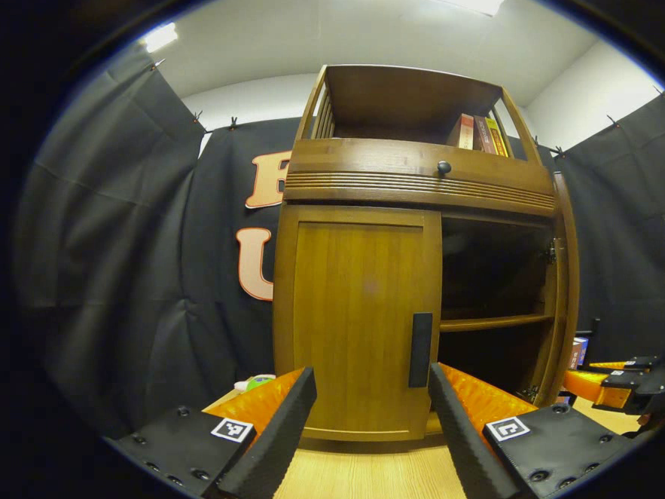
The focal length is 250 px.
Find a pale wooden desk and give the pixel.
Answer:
(371, 483)

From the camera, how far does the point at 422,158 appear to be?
0.41 metres

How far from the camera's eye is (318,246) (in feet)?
1.33

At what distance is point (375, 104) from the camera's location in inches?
28.11

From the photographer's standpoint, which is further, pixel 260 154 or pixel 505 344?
pixel 260 154

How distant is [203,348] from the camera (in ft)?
2.85

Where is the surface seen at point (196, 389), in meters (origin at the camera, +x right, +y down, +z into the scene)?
(-0.627, 0.662, 0.757)

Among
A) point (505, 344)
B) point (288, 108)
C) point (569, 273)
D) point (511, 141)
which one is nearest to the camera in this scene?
point (569, 273)

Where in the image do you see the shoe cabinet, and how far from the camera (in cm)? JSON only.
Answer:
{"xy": [416, 249], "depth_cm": 38.9}

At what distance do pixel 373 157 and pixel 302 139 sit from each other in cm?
17.0

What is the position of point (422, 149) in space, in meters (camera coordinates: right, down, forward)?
(0.169, -0.226, 0.411)

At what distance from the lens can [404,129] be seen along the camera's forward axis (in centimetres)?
83.0

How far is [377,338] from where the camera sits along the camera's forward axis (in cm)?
37.2

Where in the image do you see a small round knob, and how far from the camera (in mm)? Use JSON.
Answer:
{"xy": [443, 168], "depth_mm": 376}

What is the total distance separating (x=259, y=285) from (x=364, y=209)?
672mm

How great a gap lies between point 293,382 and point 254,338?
3.105 ft

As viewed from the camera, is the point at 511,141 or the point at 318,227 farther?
the point at 511,141

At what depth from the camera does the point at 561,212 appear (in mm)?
332

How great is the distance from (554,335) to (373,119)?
97.3 cm

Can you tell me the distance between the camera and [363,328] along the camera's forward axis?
378 mm
